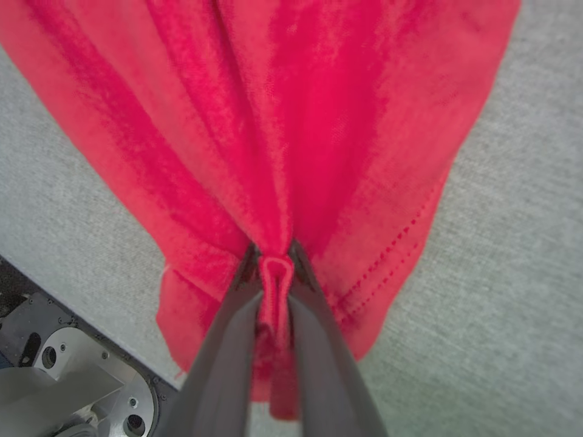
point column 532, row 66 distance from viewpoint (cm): 9
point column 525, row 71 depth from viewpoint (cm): 9
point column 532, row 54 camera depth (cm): 9
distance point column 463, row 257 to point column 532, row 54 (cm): 6
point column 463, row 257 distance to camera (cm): 9
